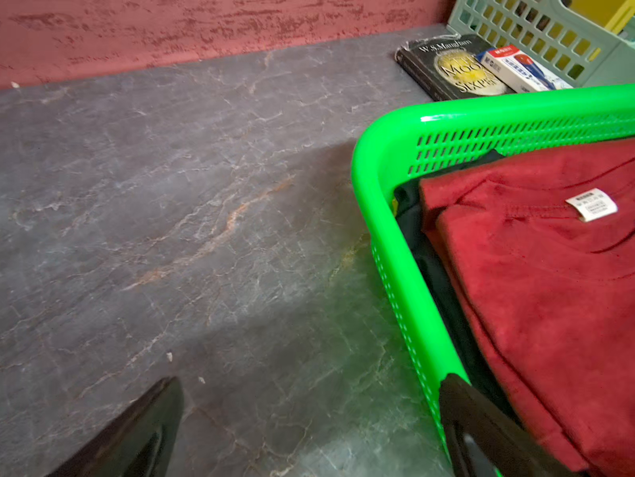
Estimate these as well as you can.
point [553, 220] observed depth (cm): 20.2
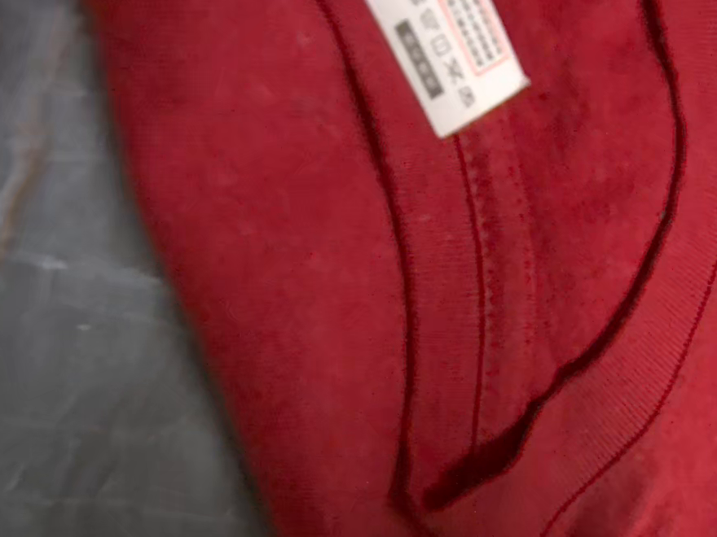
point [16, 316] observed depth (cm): 10.3
